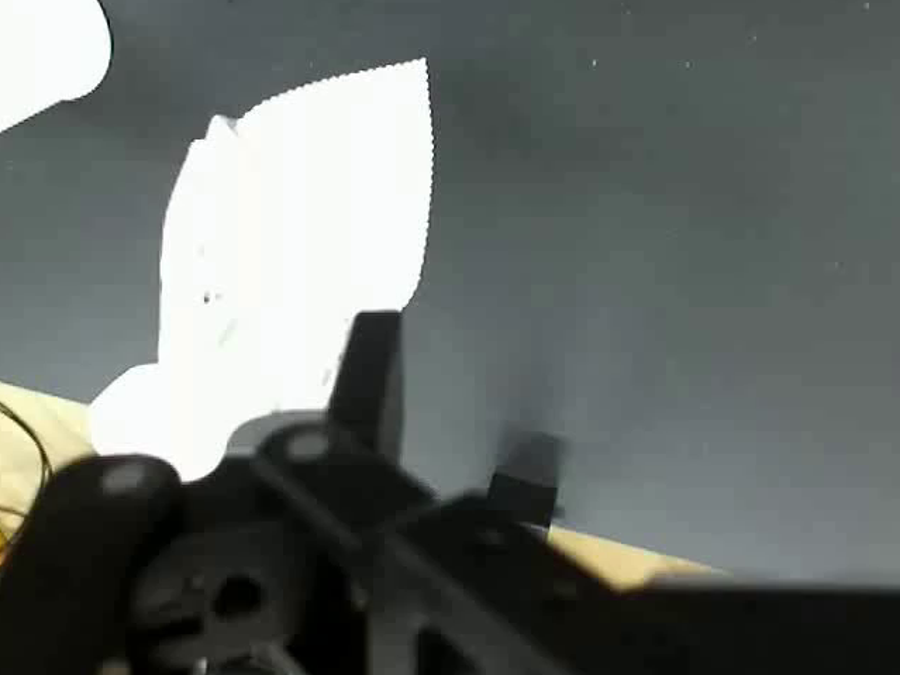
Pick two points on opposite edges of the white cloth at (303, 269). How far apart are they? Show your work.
True span: about 8.6 cm
Endpoints: (163, 218), (404, 306)
Span in pixels = sqrt((404 - 163)^2 + (306 - 218)^2) = 257 px
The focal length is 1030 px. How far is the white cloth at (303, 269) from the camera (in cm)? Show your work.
Depth = focal length * true span / span in pixels = 1030 * 8.6 / 257 = 34.5 cm
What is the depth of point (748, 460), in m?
0.638
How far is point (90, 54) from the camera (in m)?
0.571
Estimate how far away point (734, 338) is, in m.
0.590
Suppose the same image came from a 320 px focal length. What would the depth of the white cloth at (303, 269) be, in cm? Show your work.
Depth = focal length * true span / span in pixels = 320 * 8.6 / 257 = 10.7 cm
